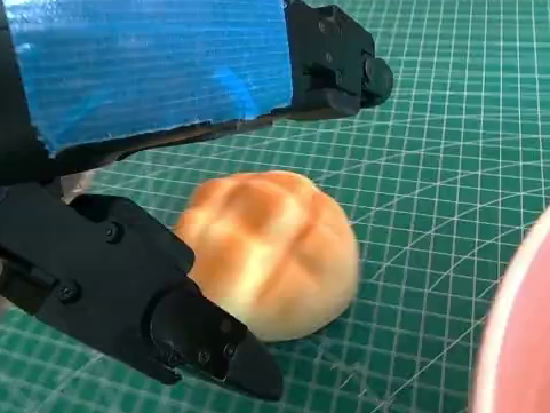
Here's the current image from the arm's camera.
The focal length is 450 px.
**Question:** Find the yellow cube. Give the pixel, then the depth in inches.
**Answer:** not found

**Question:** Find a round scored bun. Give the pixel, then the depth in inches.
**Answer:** column 269, row 253, 6.4 inches

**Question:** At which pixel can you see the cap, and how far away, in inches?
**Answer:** not found

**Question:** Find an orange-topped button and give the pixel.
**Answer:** can't see any orange-topped button

